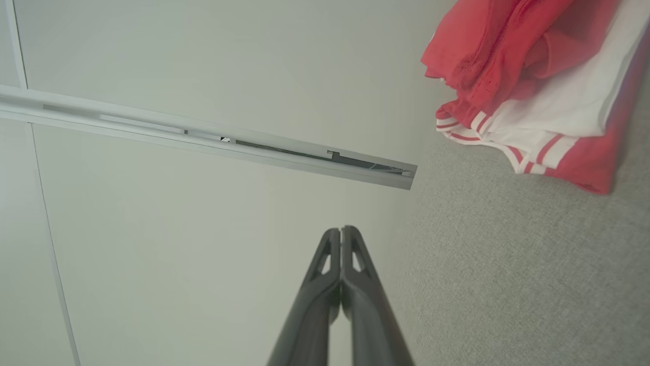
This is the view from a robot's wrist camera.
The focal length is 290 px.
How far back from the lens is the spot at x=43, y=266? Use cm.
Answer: 80.2 cm
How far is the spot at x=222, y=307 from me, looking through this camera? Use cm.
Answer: 85.2 cm
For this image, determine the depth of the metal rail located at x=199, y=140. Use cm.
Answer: 75.4 cm
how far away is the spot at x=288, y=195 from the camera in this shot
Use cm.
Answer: 78.0 cm
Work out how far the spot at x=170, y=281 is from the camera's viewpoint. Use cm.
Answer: 83.3 cm
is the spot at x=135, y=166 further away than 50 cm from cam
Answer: yes
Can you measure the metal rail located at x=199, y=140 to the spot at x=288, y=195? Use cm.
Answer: 26.1 cm
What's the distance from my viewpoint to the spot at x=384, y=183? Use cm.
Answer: 76.0 cm
